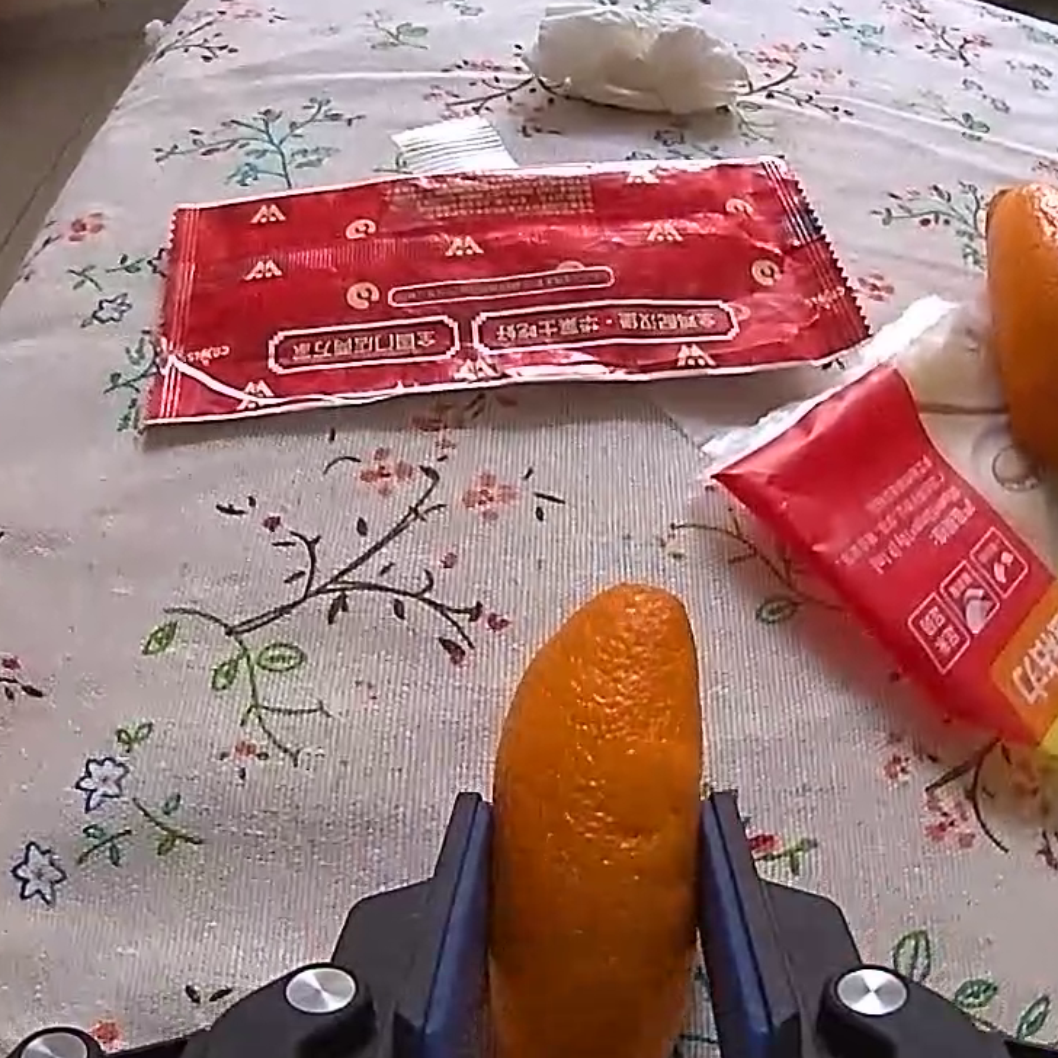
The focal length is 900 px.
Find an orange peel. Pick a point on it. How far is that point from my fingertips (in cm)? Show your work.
Where the fingertips would meet: pixel (586, 828), depth ≈ 13.1 cm
Orange peel: pixel (596, 855), depth ≈ 10.3 cm
Forward = object depth - fingertip depth = 10.3 - 13.1 = -2.8 cm
Right of the fingertips ≈ 0.1 cm
Down from the fingertips ≈ -0.4 cm
Straight-line distance = sqrt(forward^2 + right^2 + down^2) = sqrt((-2.8)^2 + 0.1^2 + (-0.4)^2) = 2.8 cm
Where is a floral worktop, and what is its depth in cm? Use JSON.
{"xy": [304, 667], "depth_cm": 14.0}
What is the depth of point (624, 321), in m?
0.180
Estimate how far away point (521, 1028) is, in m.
0.104
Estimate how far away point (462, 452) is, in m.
0.167
